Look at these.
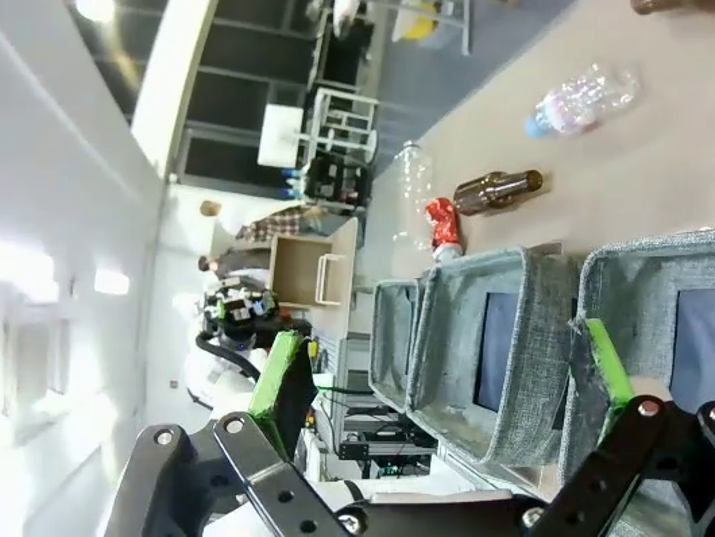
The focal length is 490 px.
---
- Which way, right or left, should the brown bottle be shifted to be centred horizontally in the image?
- Left
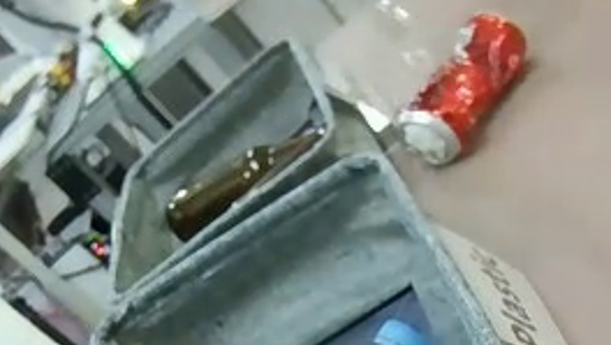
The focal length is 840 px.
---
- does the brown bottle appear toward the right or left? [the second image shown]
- Left
